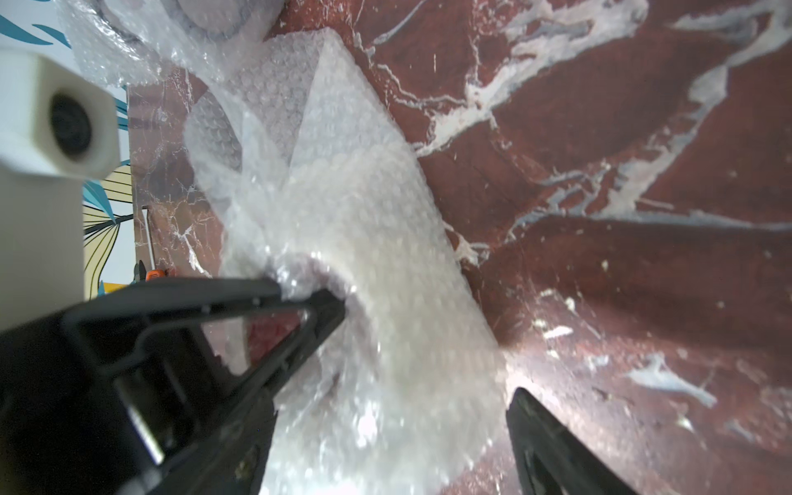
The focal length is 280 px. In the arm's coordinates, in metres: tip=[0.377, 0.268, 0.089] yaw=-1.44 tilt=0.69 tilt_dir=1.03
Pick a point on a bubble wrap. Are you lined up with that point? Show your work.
Bubble wrap: pixel (114, 59)
Spot straight below the gripper: (463, 333)
Error right in the picture ≈ -0.271 m
Error up in the picture ≈ 0.185 m
Picture right, in the arm's axes = (cos(yaw), sin(yaw)) = (cos(-1.44), sin(-1.44)) = (0.130, -0.991)
Picture up, in the arm's axes = (-sin(yaw), cos(yaw)) = (0.991, 0.130)
Move = error right × picture right + error up × picture up = -0.271 × (0.130, -0.991) + 0.185 × (0.991, 0.130) = (0.148, 0.293) m
Goal = tip + move = (0.377, 0.268) + (0.148, 0.293) = (0.525, 0.561) m
Distance to move = √(0.148² + 0.293²) = 0.328 m
Lined up (within 0.02 m)? 0.328 ≥ 0.02, so no
